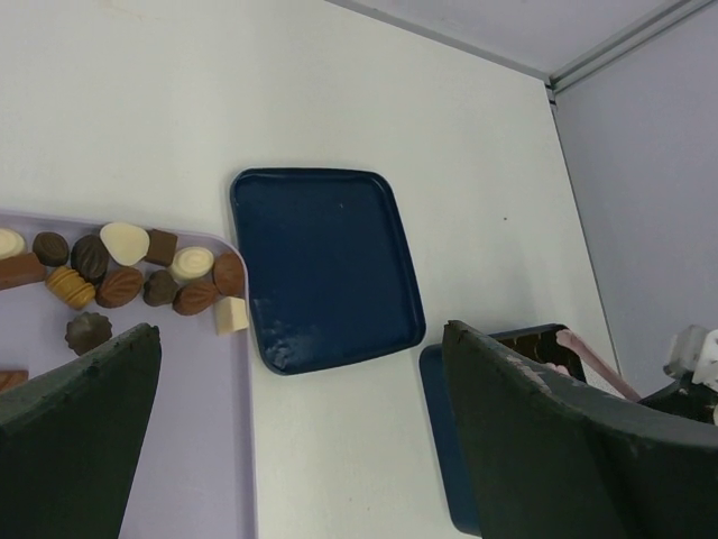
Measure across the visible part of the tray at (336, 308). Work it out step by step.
Actual span ~ 19.0 cm
Opposite edges: (310, 169), (346, 364)
Apparent span = sqrt((346 - 310)**2 + (364 - 169)**2) = 198 px
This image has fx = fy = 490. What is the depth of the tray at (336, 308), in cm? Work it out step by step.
Distance from the camera = focal length * actual span / apparent span = 490 * 19.0 / 198 = 47.0 cm
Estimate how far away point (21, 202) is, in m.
0.340
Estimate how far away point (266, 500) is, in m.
0.377
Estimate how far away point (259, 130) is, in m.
0.462
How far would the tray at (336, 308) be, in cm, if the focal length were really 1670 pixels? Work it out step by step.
Distance from the camera = focal length * actual span / apparent span = 1670 * 19.0 / 198 = 160.3 cm
